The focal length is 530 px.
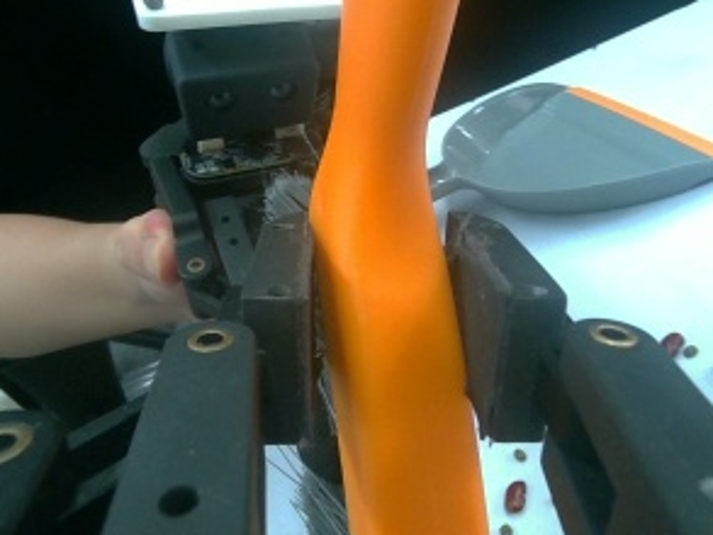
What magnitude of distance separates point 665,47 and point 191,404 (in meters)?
0.524

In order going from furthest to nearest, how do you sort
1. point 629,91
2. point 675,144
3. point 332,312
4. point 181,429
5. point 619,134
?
point 629,91
point 619,134
point 675,144
point 332,312
point 181,429

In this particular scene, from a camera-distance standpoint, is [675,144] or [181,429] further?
[675,144]

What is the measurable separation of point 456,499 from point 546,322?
0.117ft

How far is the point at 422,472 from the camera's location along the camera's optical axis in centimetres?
8.6

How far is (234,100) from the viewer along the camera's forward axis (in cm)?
17.2

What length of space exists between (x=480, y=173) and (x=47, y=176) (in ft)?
2.680

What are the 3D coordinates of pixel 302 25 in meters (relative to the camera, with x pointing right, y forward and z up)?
(-0.018, 0.175, 0.081)

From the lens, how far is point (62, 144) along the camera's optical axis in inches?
34.83

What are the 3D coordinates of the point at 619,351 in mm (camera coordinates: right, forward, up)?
(34, 69, -11)

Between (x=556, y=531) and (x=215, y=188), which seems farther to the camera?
(x=556, y=531)

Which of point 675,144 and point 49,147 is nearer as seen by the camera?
point 675,144

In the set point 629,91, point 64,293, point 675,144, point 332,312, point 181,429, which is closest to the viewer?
point 181,429

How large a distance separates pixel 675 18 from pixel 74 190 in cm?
91.4

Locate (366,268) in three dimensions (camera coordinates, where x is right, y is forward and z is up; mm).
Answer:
(2, 85, 0)

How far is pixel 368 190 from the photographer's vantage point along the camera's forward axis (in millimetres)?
85

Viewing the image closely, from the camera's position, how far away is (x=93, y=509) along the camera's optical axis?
6.0 centimetres

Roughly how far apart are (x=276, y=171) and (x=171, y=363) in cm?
12.4

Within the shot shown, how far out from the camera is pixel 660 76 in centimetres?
42.1

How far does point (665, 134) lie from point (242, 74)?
310mm

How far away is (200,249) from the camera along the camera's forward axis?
0.523 ft

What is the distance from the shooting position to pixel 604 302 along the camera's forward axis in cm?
27.7

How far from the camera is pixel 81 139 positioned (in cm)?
88.9
